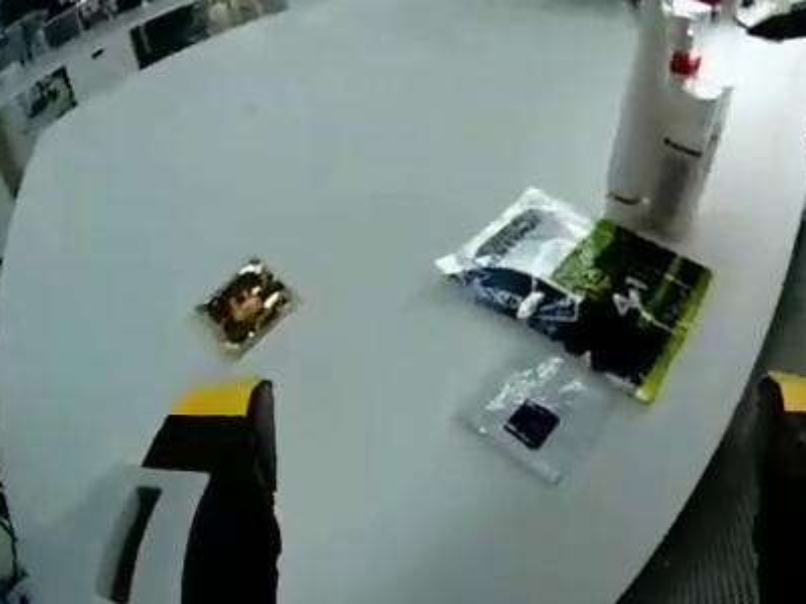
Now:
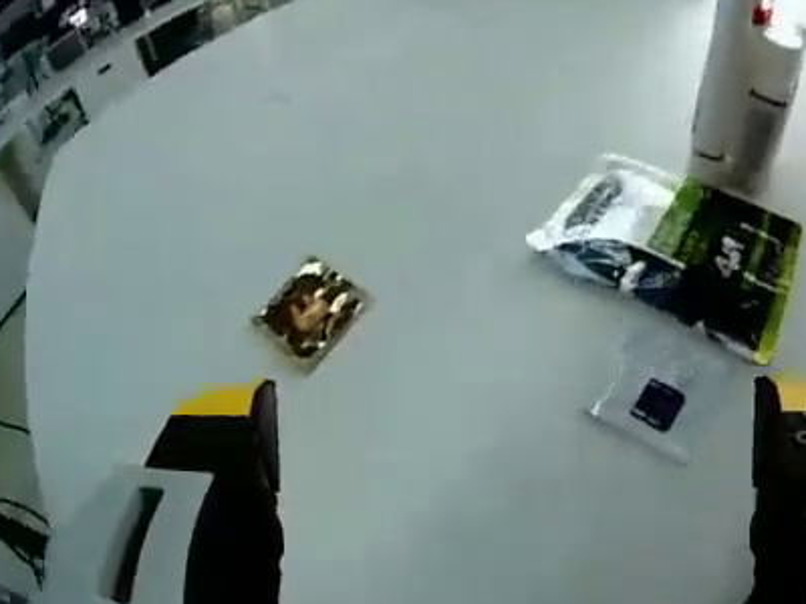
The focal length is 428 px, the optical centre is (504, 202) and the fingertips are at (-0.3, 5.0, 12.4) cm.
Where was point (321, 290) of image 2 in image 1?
[258, 288]
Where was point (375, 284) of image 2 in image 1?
[303, 288]
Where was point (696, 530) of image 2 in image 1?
[571, 548]
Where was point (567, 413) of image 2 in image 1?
[447, 424]
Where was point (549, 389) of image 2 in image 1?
[435, 399]
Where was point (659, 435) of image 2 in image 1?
[530, 452]
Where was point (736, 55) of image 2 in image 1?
[648, 105]
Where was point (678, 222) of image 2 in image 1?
[584, 259]
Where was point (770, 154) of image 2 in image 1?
[688, 199]
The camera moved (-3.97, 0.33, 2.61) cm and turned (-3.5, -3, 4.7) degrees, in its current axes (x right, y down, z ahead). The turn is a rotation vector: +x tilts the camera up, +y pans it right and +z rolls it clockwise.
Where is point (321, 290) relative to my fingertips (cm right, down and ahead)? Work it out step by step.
Match in image 1: (258, 288)
Lens distortion: too large to triangulate
Depth by eye ~ 24.9 cm
Right of the camera ~ -11.6 cm
Down from the camera ~ 5.6 cm
Offset = (right, down, depth) - fingertips = (-11.6, 5.6, 24.9) - (-0.3, 5.0, 12.4) = (-11.3, 0.6, 12.5) cm
Would the fingertips close on that exact spot? no
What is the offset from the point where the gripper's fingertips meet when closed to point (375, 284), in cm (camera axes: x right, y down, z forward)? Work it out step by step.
Match in image 1: (303, 288)
Lens distortion: too large to triangulate
Depth by eye ~ 25.0 cm
Right of the camera ~ -7.9 cm
Down from the camera ~ 5.0 cm
Offset = (right, down, depth) - fingertips = (-7.9, 5.0, 25.0) - (-0.3, 5.0, 12.4) = (-7.6, 0.0, 12.6) cm
Would the fingertips close on that exact spot? no
